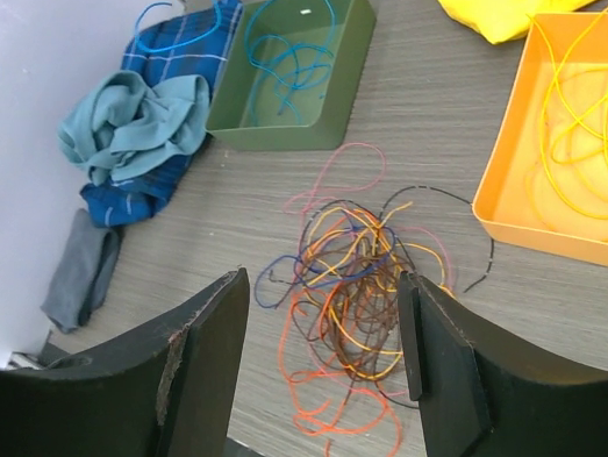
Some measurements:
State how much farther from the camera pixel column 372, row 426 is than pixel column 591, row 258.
65 mm
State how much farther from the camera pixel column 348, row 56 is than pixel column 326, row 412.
95 mm
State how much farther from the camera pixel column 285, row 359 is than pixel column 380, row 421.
77 mm
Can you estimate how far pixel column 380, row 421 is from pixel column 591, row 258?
229 mm
